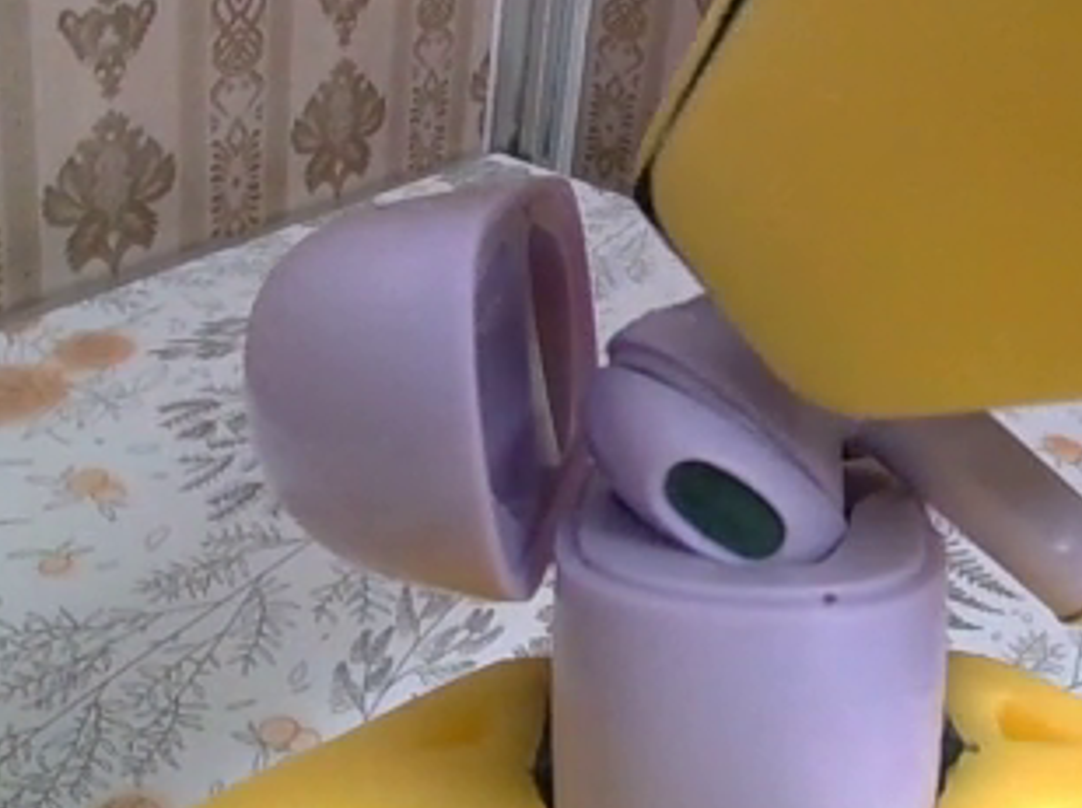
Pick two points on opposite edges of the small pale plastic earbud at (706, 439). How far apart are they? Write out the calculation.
Real span ≈ 1.4 cm
Opposite edges: (611, 354), (827, 548)
Apparent span = √((827 - 611)² + (548 - 354)²) = 290 px
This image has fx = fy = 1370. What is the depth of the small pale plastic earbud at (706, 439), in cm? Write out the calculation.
Distance = focal length × real span / apparent span = 1370 × 1.4 / 290 = 6.6 cm
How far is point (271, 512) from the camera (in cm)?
43.8
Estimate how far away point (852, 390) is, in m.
0.061
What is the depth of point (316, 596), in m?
0.404
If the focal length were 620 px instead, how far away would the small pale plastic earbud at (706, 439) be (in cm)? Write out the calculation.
Distance = focal length × real span / apparent span = 620 × 1.4 / 290 = 3.0 cm
